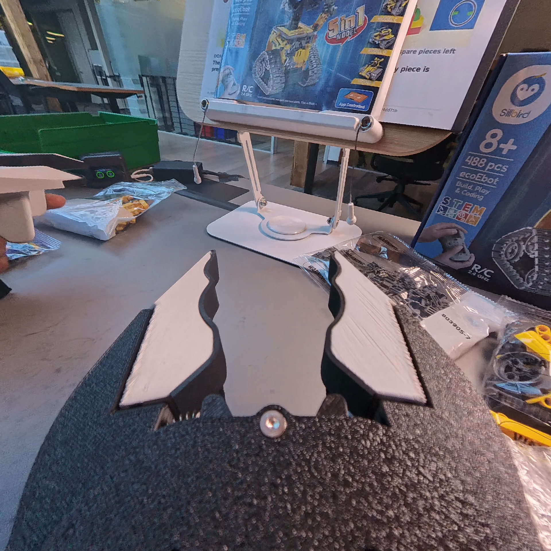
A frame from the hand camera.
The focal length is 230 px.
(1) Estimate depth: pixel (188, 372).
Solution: Roughly 6.7 cm
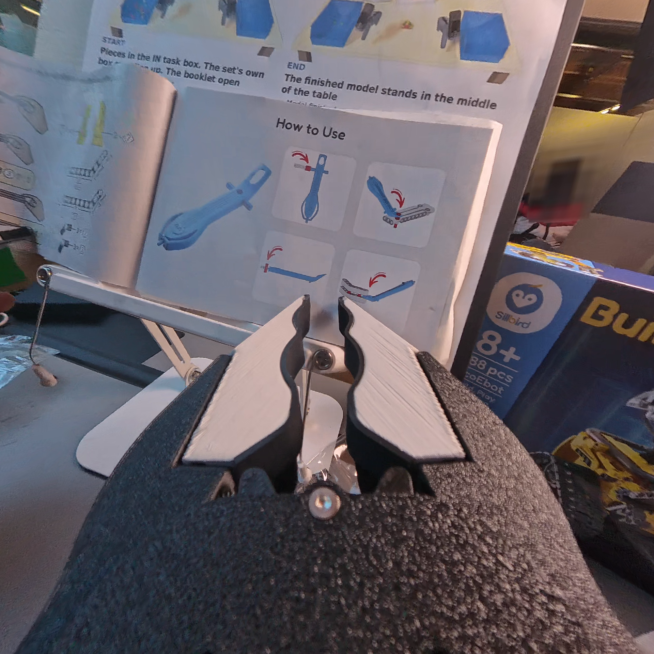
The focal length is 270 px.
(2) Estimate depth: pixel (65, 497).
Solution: Roughly 21.5 cm
